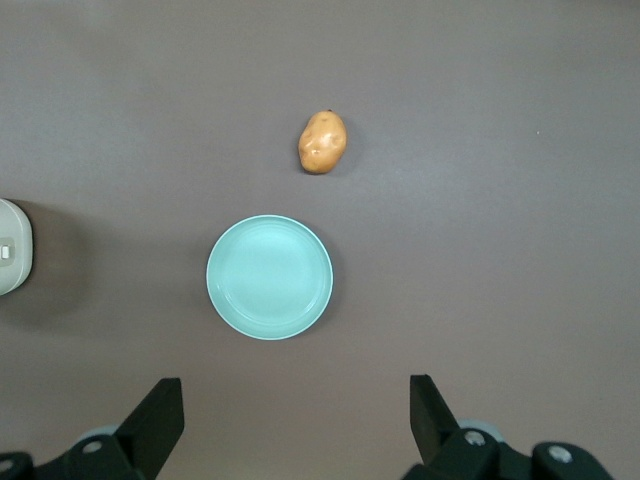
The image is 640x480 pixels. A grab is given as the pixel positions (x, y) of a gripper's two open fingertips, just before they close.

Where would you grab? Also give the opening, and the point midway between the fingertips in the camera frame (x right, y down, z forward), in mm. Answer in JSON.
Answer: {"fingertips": [[297, 131], [348, 157]], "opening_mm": 86, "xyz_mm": [-2, -145, 581]}

